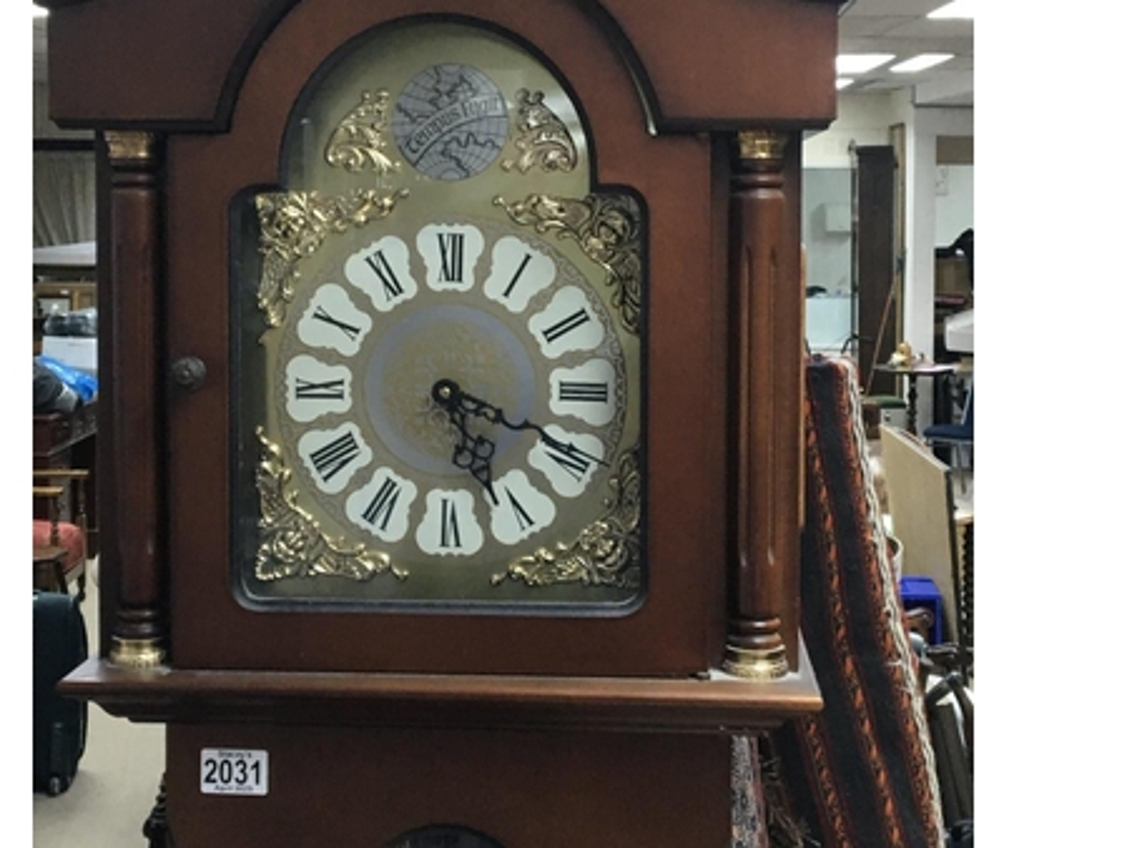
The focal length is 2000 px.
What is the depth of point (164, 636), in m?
1.268
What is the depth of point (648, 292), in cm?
124.8
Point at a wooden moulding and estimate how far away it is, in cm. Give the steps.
Location: (445, 696)
Edges: (61, 688), (814, 703)
Size in pixels = √((814 - 61)² + (703 - 688)²) = 753 px
Actual size ≈ 46.5 cm
Distance = focal length × actual size / size in pixels = 2000 × 46.5 / 753 = 123.5 cm
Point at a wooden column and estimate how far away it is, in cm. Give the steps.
Location: (764, 402)
Edges: (759, 673), (764, 131)
Size in pixels = √((764 - 759)² + (673 - 131)²) = 542 px
Actual size ≈ 33.7 cm
Distance = focal length × actual size / size in pixels = 2000 × 33.7 / 542 = 124.4 cm
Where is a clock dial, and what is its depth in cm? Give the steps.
Location: (443, 352)
Edges: (443, 31), (443, 603)
Size in pixels = 603 - 31 = 572 px
Actual size ≈ 36.2 cm
Distance = focal length × actual size / size in pixels = 2000 × 36.2 / 572 = 126.6 cm
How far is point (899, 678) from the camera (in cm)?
148.8
